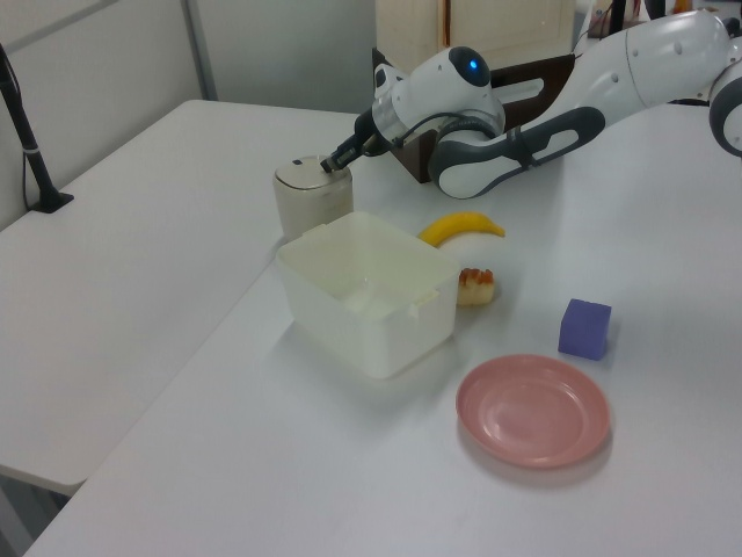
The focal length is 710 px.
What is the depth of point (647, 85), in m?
0.91
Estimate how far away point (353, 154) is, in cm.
117.7
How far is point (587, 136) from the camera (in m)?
0.96
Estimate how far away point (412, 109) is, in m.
1.07
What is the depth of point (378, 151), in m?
1.16
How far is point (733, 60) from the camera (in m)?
0.89
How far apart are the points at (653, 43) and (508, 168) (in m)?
0.24
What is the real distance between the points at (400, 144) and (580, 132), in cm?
28.8
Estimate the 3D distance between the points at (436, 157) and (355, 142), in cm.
17.9
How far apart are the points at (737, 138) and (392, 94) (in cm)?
48.5
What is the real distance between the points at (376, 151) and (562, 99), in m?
0.33
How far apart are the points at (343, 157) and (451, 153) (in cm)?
22.3
